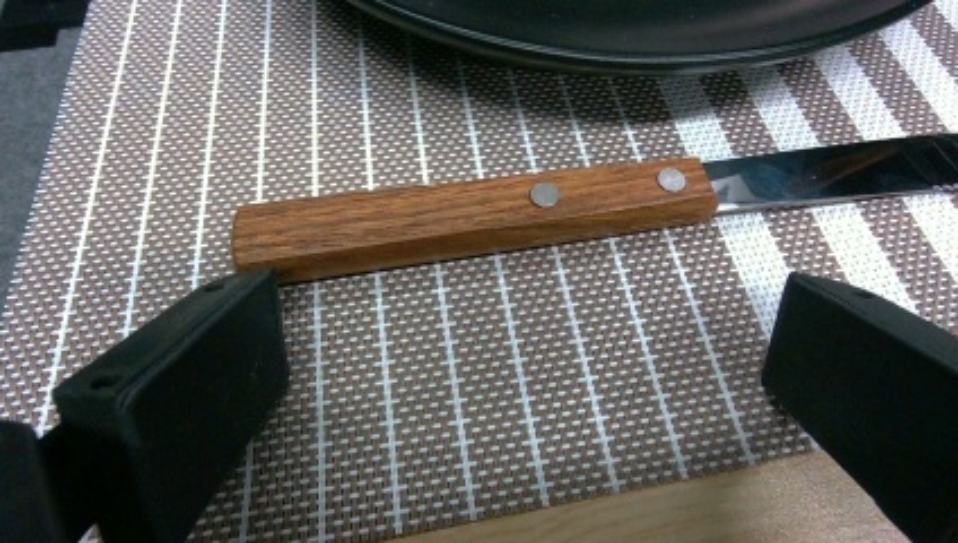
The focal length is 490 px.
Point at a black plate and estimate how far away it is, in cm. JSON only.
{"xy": [647, 37], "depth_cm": 10.8}
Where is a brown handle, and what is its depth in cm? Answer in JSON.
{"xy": [344, 234], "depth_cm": 9.6}
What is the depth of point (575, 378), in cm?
9.5
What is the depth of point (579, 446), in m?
0.09
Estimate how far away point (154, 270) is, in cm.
10.5
